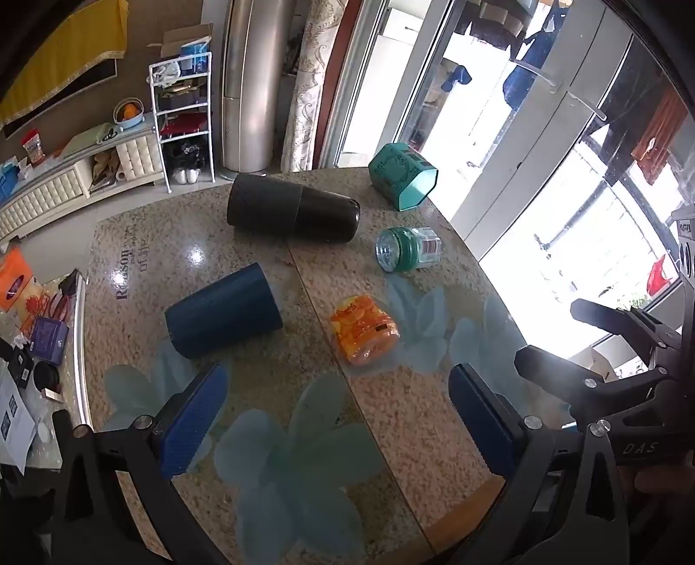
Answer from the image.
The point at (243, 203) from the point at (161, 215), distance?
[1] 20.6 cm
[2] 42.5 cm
1

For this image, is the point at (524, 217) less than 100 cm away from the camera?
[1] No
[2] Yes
2

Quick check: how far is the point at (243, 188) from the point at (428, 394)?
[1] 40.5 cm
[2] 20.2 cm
1

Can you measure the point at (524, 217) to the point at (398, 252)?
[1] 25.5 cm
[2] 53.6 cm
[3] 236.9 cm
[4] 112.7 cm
2

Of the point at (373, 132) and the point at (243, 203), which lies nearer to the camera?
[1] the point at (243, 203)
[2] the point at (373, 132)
1

